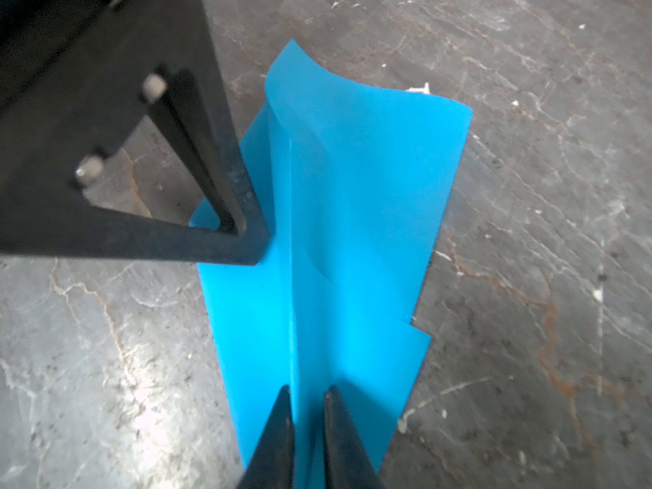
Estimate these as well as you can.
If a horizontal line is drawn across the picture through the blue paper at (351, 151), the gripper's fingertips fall below it.
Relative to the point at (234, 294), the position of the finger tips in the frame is lower.
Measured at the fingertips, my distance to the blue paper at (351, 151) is 9.8 cm.
